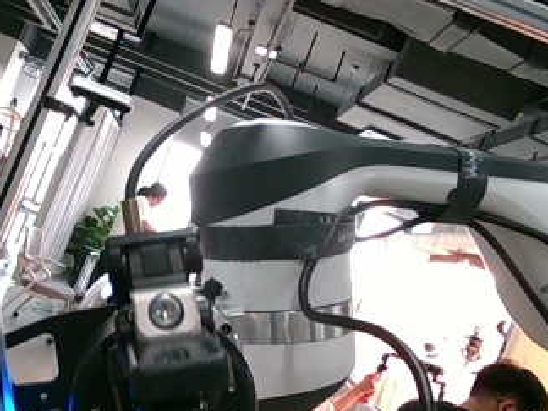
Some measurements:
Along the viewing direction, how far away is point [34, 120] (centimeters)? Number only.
112.3

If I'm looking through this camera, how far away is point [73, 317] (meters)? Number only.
0.231

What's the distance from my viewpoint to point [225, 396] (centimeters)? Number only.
17.7

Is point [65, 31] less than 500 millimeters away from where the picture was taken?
no

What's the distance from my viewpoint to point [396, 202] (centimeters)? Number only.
41.0

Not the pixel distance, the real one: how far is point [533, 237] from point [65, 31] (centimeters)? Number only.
93.7

